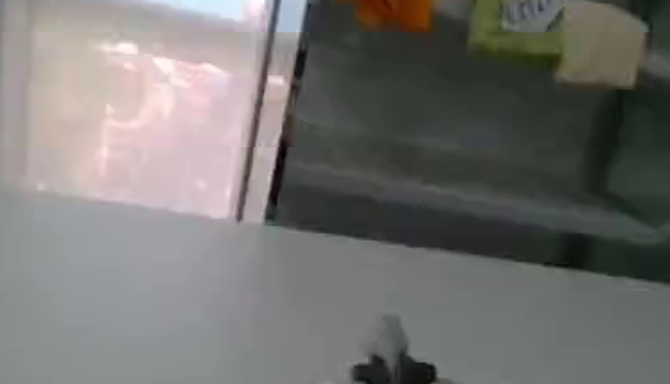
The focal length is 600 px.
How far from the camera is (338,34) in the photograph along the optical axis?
1440mm

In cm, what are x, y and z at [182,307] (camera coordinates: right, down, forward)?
(-9.8, 7.5, 38.3)

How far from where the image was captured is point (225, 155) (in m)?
1.68

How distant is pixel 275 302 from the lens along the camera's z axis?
1.382 feet

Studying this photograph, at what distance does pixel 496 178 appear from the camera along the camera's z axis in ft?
4.65

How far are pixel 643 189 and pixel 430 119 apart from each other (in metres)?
0.65

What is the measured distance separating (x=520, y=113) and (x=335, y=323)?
1.31 metres

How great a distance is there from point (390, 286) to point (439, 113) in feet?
3.62

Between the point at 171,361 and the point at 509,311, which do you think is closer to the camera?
the point at 171,361

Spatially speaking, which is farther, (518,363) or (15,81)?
(15,81)

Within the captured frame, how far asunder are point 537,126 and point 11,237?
1428mm

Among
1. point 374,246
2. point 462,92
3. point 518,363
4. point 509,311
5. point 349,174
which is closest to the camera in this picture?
point 518,363

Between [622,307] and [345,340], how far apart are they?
0.34 meters

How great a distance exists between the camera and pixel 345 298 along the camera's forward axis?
45.4cm

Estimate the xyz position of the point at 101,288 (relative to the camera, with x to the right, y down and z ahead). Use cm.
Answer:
(-15.1, 6.3, 38.6)

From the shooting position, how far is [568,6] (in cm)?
115.2

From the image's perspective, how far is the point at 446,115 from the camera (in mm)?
1545

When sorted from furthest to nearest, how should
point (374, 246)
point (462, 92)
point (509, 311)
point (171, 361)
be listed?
point (462, 92)
point (374, 246)
point (509, 311)
point (171, 361)

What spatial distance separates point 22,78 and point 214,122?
1.628ft

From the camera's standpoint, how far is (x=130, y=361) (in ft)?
1.03

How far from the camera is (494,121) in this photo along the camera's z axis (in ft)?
5.17

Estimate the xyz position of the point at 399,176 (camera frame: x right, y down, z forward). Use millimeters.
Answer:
(133, -30, 1212)

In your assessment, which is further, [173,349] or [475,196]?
[475,196]
